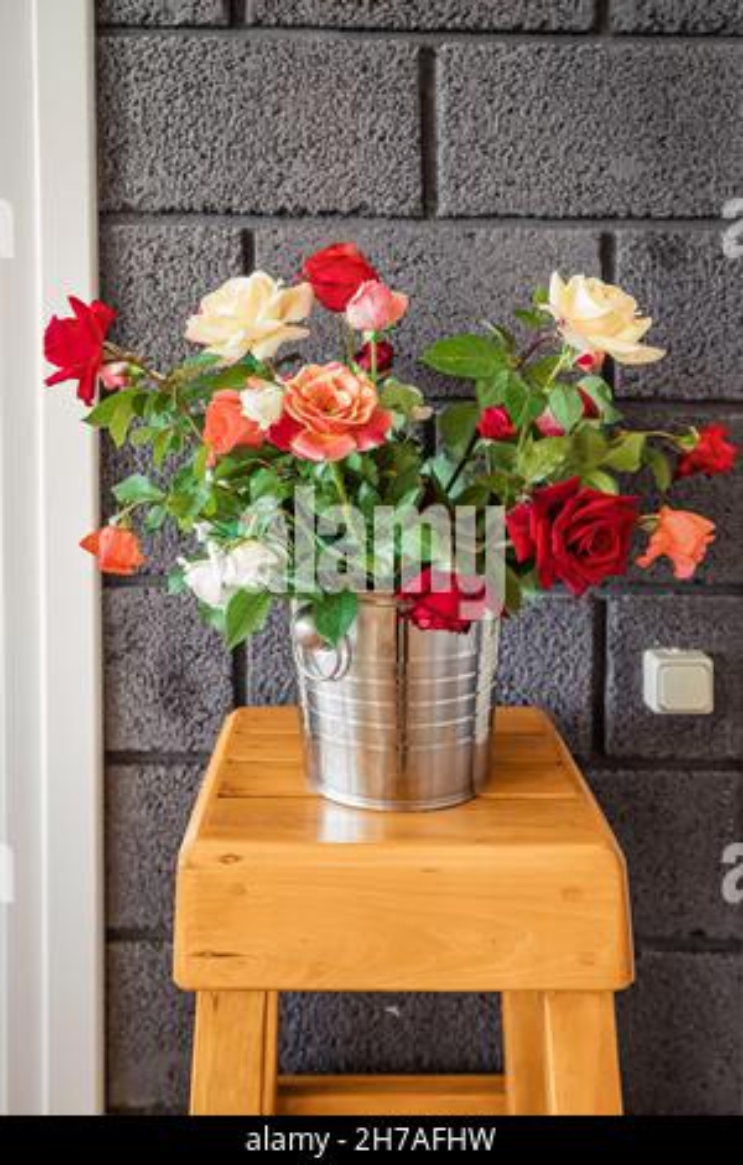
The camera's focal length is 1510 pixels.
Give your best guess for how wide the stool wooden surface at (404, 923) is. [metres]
0.40
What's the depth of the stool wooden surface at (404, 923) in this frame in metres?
1.34
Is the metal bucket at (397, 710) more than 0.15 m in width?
yes
